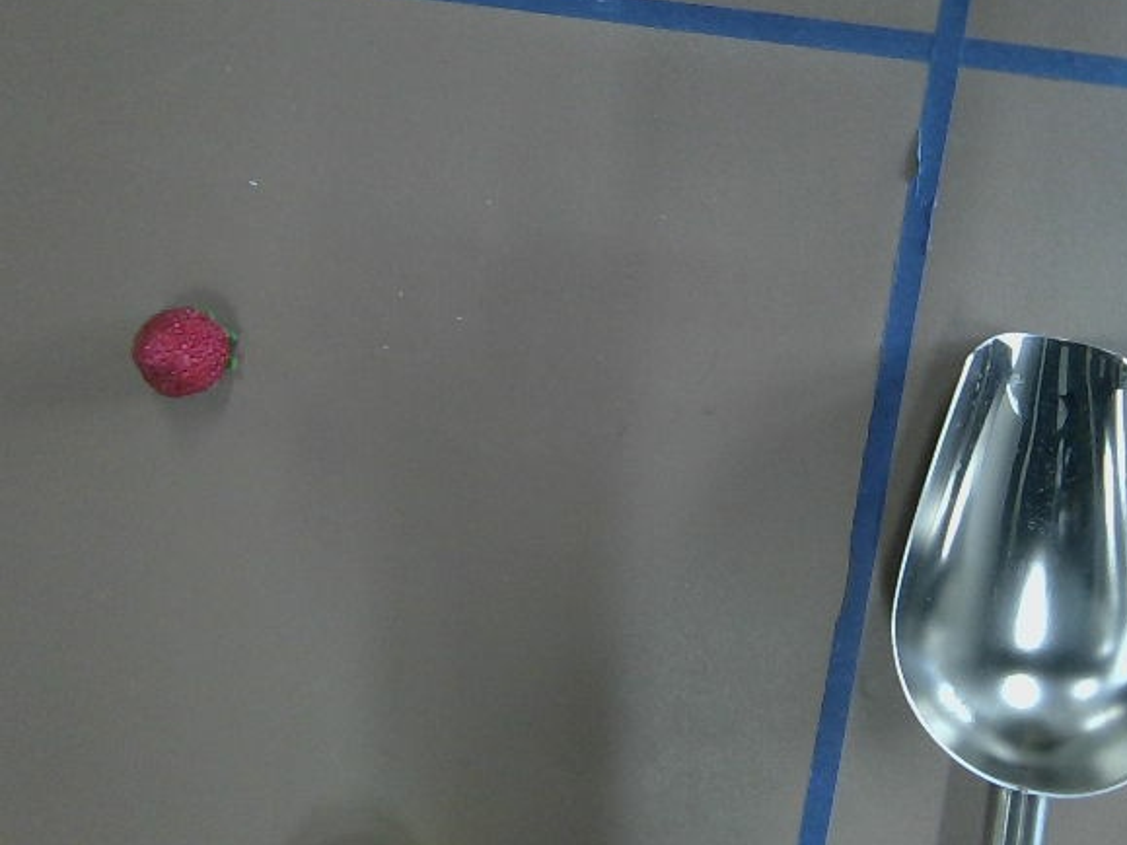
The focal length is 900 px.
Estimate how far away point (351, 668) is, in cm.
34.0
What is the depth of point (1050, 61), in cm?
31.3
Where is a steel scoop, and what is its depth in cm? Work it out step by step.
Location: (1048, 614)
Edge pixels: (1047, 339), (1047, 797)
Size in pixels = 797 - 339 = 458 px
Actual size ≈ 15.1 cm
Distance = focal length · actual size / size in pixels = 900 · 15.1 / 458 = 29.7 cm
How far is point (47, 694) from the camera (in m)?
0.35
